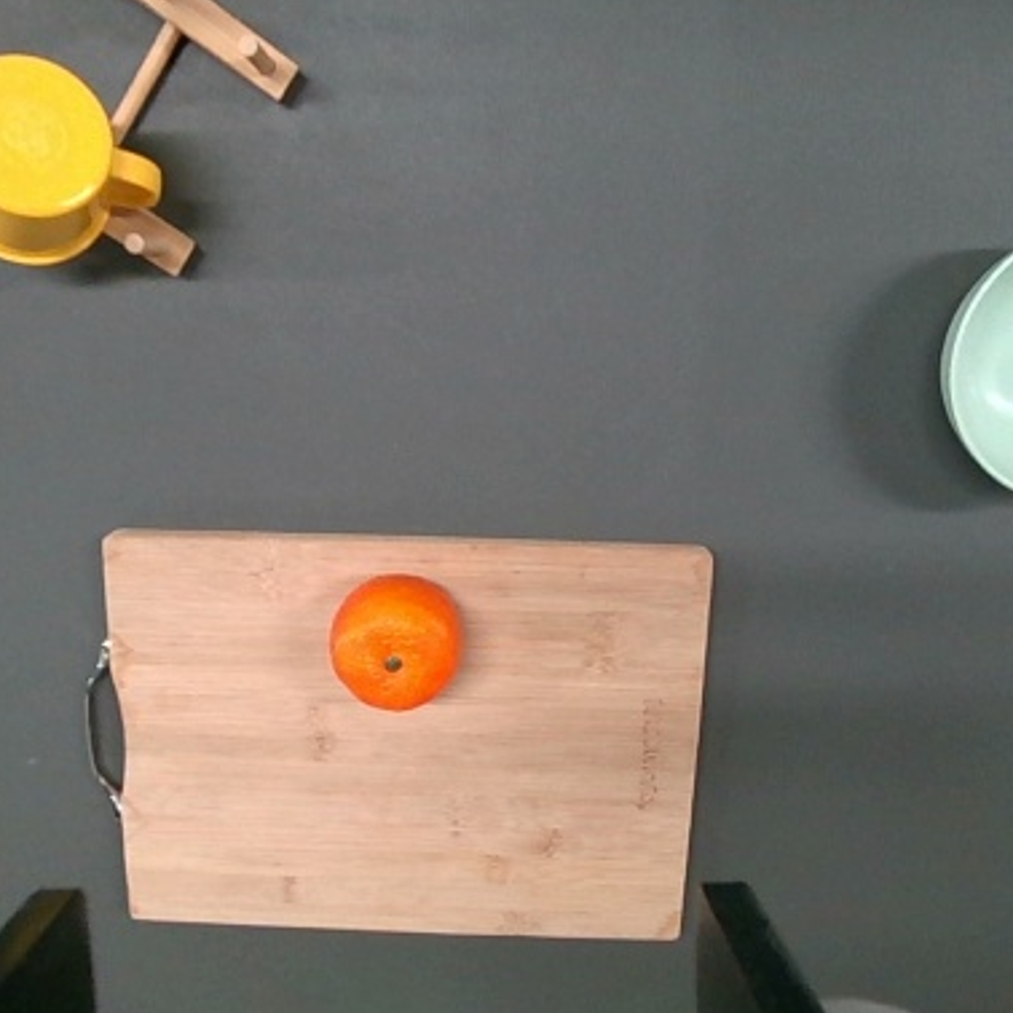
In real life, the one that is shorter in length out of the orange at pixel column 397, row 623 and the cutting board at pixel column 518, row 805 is the orange.
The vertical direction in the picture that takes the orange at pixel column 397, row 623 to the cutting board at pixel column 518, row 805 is down.
